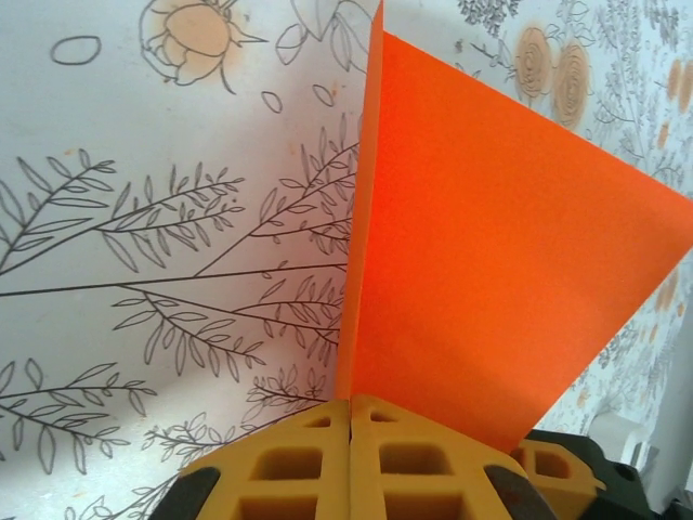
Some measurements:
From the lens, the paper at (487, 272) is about 4.0 in away.
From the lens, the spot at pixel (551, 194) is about 3.8 in away.
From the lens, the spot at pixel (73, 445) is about 3.4 in away.
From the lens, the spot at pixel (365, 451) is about 2.7 in away.
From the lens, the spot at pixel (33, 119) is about 2.8 in away.
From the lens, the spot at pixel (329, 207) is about 4.7 in away.
